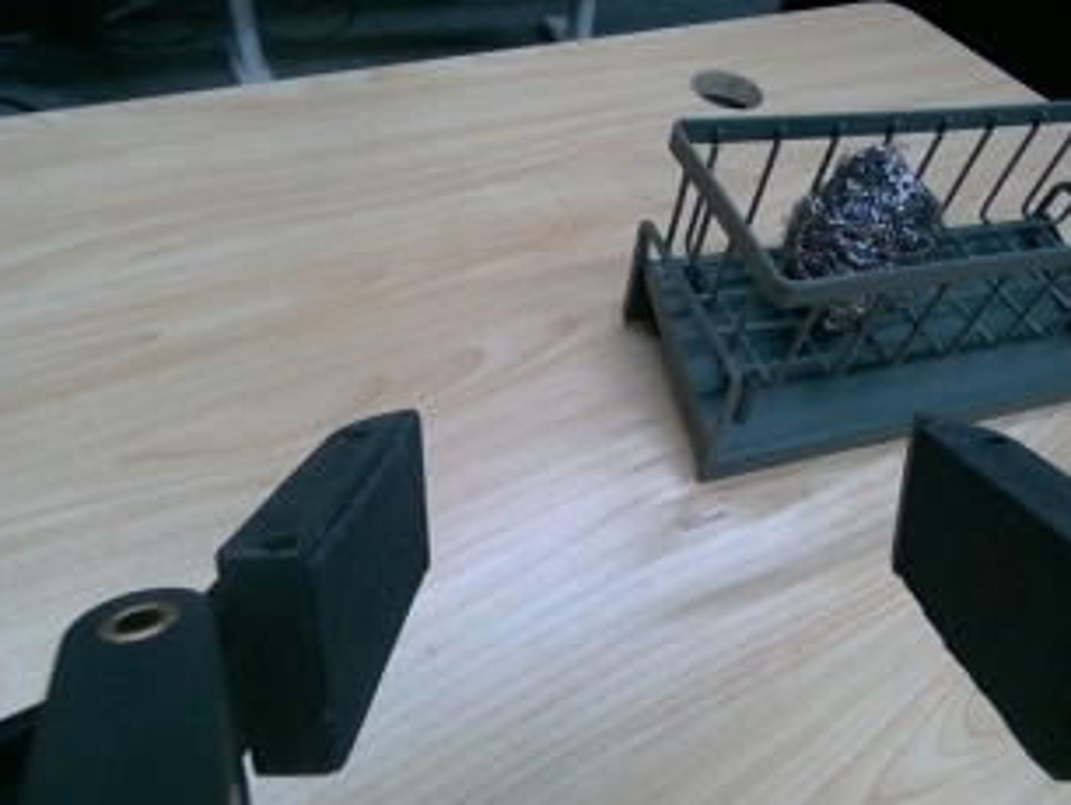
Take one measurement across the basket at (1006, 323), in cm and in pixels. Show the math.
Actual size ≈ 13.3 cm
Edge pixels: (916, 115), (983, 415)
Size in pixels = √((983 - 916)² + (415 - 115)²) = 307 px
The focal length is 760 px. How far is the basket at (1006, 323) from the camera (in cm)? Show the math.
Depth = focal length × actual size / size in pixels = 760 × 13.3 / 307 = 32.9 cm
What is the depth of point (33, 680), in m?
0.23
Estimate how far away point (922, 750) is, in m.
0.25
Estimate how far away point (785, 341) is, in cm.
31.1
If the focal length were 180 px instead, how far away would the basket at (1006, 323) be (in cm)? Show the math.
Depth = focal length × actual size / size in pixels = 180 × 13.3 / 307 = 7.8 cm
